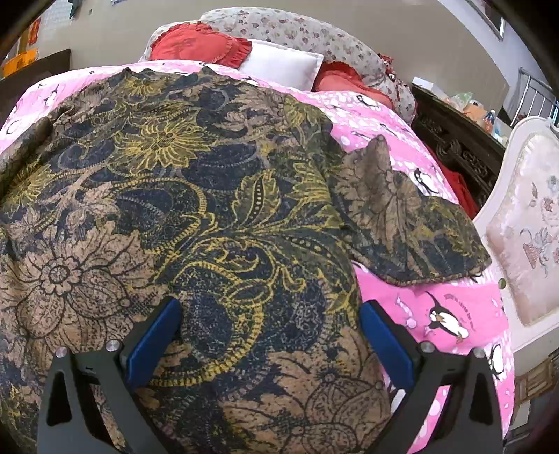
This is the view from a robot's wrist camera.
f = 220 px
Q: How much larger is the depth of the point at (408, 240) than that of the point at (220, 239)?
A: around 5.1 centimetres
Q: How far does the point at (301, 320) sit from the point at (438, 234)?
A: around 18.8 centimetres
Q: How far does the camera sit from the point at (438, 234)?
A: around 17.8 centimetres
Q: Give the depth of the point at (370, 261) relative to the camera.
A: around 14.6 centimetres
Q: Using depth, how far is the point at (370, 261) from the point at (408, 240)?
A: around 7.2 centimetres
Q: How far is the point at (266, 163) from where the picture was taken?
A: around 17.8 centimetres
Q: Compute the depth of the point at (256, 300) in camera coordinates.
A: around 10.7 centimetres
Q: Distance of the point at (301, 320) from camera < 7 centimetres?
A: no
